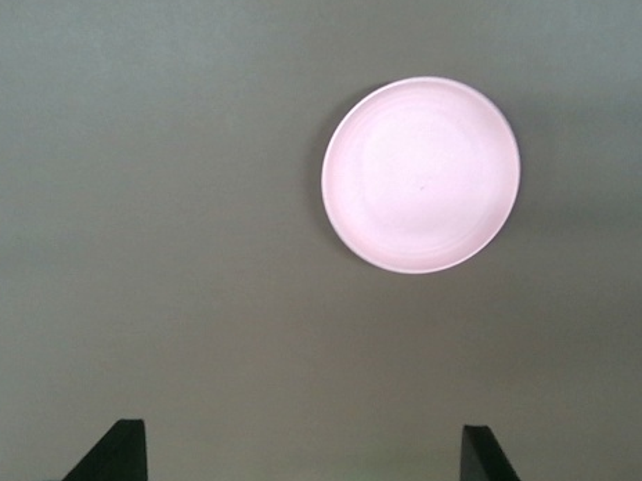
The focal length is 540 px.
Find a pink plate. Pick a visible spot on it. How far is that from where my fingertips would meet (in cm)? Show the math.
Where the fingertips would meet: pixel (304, 455), depth ~ 16.4 cm
Pink plate: pixel (421, 176), depth ~ 55.6 cm
Forward = object depth - fingertip depth = 55.6 - 16.4 = 39.2 cm
Right of the fingertips ~ 9.7 cm
Down from the fingertips ~ -14.2 cm
Straight-line distance = sqrt(forward**2 + right**2 + down**2) = sqrt(39.2**2 + 9.7**2 + (-14.2)**2) = 42.8 cm
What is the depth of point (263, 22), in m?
0.513
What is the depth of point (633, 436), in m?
0.677
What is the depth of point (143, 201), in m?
0.566
